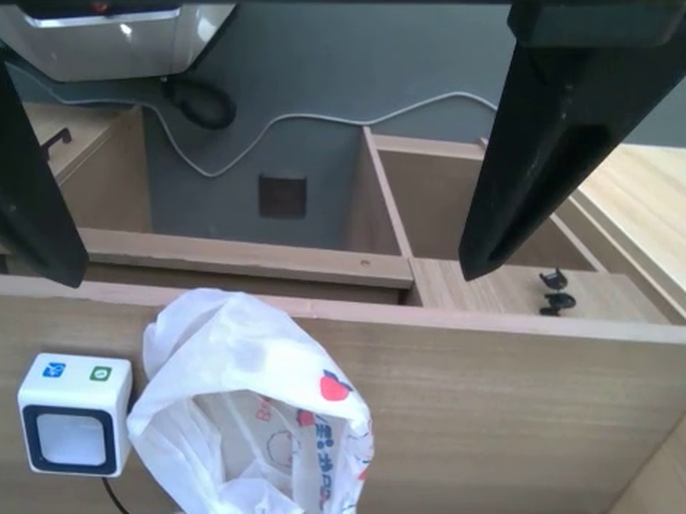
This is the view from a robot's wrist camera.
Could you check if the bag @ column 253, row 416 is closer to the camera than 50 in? Yes.
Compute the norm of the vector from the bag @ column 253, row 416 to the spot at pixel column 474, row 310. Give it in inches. ~10.8 in.
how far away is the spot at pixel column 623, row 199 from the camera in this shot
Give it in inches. ~31.9 in.
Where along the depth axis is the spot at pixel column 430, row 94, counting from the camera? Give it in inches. ~41.6 in.
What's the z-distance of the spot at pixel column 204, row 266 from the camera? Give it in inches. ~21.7 in.
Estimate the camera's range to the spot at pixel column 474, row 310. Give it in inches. ~21.1 in.
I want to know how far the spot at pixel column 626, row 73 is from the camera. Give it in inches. ~2.9 in.
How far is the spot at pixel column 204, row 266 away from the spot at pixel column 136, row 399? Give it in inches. ~6.3 in.
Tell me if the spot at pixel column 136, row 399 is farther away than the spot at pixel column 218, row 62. No.
